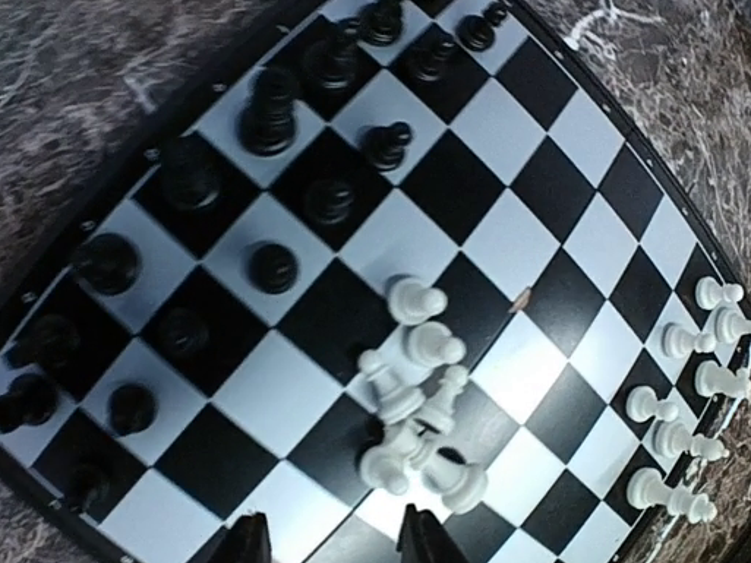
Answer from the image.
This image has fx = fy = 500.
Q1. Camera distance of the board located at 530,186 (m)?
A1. 0.180 meters

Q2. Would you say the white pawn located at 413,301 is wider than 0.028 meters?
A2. nope

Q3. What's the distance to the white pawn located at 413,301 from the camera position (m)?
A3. 0.160 meters

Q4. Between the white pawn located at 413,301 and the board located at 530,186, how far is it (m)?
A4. 0.068 meters

